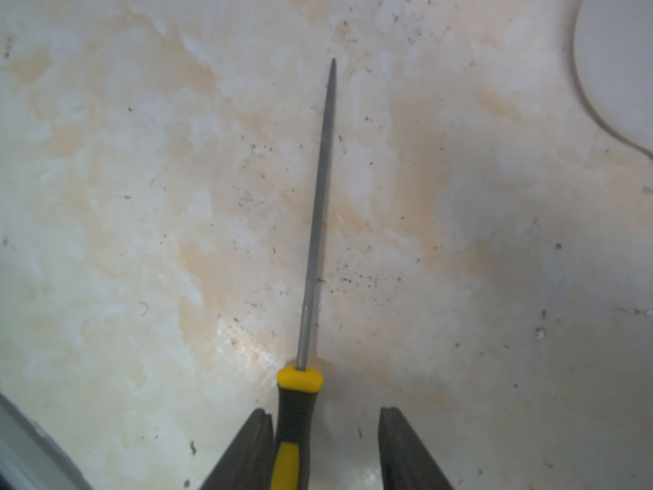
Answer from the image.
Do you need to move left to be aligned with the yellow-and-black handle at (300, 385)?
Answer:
Yes.
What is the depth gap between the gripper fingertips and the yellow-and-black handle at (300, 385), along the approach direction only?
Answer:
1.0 cm.
